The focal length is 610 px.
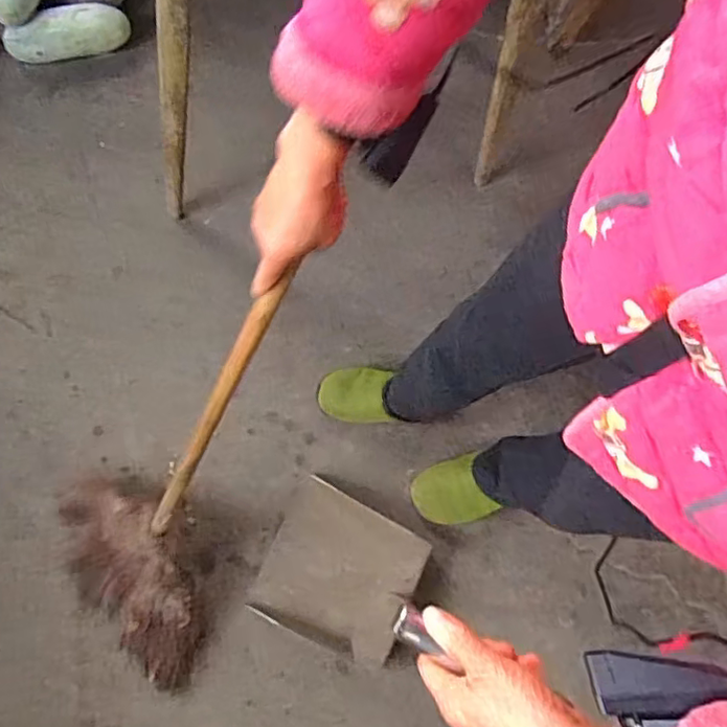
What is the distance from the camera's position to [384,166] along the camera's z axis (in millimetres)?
457

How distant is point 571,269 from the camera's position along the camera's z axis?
1.848 feet

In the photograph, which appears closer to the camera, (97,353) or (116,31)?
(97,353)

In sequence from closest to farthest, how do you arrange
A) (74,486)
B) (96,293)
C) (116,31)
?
(74,486), (96,293), (116,31)

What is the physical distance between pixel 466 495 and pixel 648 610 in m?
0.385

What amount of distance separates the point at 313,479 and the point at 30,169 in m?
0.985

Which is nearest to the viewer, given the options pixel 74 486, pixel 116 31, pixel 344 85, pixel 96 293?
pixel 344 85

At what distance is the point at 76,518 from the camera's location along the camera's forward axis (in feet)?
3.730

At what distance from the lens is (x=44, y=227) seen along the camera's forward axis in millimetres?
1319

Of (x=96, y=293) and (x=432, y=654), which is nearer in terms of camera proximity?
(x=432, y=654)

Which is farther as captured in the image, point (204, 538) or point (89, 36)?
point (89, 36)

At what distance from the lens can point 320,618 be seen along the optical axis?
1.160 m

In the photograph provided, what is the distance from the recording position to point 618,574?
129.5cm

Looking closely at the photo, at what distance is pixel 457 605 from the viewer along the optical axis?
1.203 meters

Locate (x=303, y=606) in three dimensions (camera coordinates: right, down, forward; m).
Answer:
(-0.118, 0.440, 1.160)

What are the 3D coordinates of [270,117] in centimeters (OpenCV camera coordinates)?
(-21.6, -56.6, 135.6)

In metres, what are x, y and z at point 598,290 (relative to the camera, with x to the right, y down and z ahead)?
(0.172, -0.058, 0.503)

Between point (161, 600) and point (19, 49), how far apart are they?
1.333 m

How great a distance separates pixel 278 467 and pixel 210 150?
731 mm

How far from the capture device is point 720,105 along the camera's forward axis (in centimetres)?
23.2

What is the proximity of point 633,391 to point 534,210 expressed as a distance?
1.076 m

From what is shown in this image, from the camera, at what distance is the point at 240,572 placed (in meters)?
1.161

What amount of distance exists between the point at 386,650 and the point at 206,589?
13.22 inches
